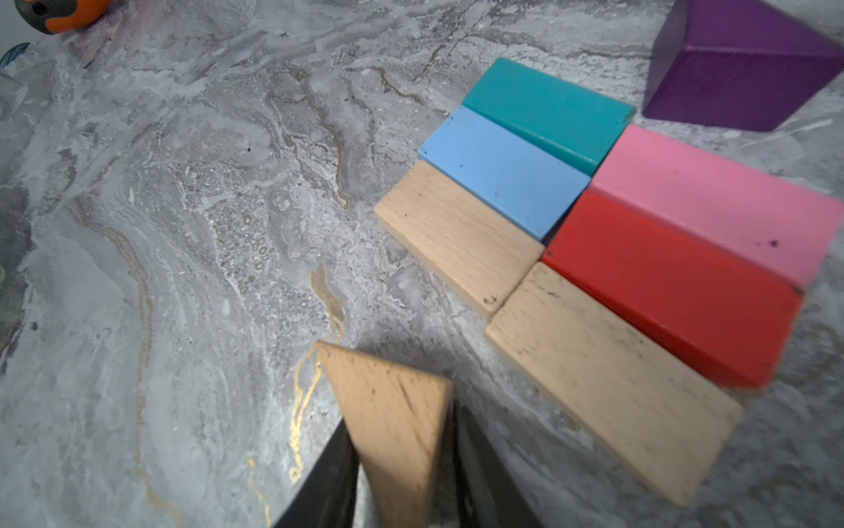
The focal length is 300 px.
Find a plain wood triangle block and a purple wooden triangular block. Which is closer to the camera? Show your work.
Plain wood triangle block: pixel (646, 404), depth ≈ 7.6 cm
Purple wooden triangular block: pixel (743, 63), depth ≈ 9.7 cm
Compare the depths: 7.6 < 9.7
Closer: plain wood triangle block
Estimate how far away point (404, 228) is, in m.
0.108
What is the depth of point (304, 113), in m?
0.161
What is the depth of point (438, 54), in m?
0.156
